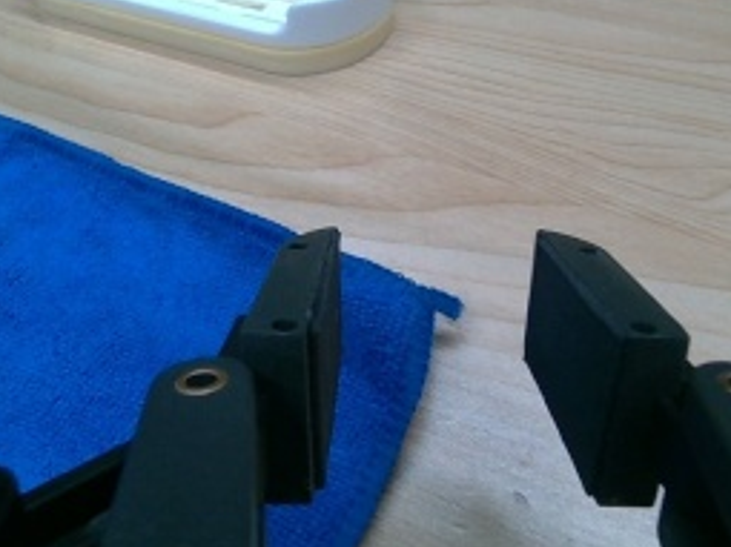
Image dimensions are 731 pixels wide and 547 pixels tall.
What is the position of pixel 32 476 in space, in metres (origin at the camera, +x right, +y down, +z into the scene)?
(-0.072, 0.044, 0.137)

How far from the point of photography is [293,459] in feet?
0.261

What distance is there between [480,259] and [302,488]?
10.3cm

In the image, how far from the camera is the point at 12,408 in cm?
14.8

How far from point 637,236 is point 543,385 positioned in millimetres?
90

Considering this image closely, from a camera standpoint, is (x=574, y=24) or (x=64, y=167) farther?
(x=574, y=24)

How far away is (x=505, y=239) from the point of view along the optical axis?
0.570ft

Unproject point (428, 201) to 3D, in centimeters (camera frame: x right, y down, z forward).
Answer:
(1.9, -2.1, 18.4)

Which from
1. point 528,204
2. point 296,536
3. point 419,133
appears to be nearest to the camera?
point 296,536

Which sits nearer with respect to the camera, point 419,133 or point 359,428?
point 359,428

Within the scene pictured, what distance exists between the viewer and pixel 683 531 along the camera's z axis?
0.225 ft

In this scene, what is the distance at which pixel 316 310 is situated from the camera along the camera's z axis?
8.4 centimetres

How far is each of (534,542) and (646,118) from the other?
14.1 cm

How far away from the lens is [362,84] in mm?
221

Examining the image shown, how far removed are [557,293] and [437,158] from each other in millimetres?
110

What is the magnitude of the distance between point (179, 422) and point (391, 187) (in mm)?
134

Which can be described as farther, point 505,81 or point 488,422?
point 505,81

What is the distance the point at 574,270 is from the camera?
90 millimetres

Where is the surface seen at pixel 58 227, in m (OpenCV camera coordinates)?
(-0.089, -0.013, 0.182)

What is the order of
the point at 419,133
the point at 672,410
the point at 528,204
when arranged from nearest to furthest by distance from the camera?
the point at 672,410 → the point at 528,204 → the point at 419,133

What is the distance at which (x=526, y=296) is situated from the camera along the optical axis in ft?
0.530

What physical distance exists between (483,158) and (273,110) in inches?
2.95

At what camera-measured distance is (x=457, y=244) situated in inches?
6.85
